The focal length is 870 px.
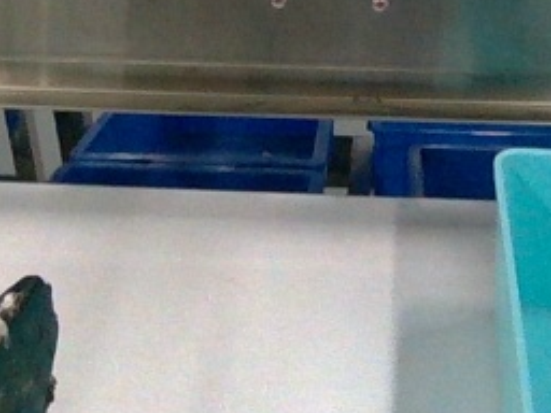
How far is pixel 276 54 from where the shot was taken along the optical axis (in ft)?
1.656

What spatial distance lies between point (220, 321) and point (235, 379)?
0.044 m

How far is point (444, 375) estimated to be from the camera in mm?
455

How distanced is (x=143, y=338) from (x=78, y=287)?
62 millimetres

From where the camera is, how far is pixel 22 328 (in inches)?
3.64

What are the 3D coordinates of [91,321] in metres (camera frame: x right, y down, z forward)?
(-0.102, 0.063, 0.503)

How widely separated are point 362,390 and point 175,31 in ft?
0.745

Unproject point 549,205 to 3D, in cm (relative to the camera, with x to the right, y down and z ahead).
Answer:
(14.1, -0.1, 44.3)

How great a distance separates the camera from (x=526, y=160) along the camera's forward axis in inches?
16.94

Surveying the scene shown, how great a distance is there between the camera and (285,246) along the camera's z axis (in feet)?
1.796

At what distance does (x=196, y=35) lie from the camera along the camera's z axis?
1.651ft

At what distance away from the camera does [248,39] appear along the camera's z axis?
50.2 centimetres

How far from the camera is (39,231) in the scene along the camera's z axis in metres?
0.574

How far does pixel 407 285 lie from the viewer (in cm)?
51.0

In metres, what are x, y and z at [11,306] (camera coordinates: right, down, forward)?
(-0.027, 0.010, 0.093)
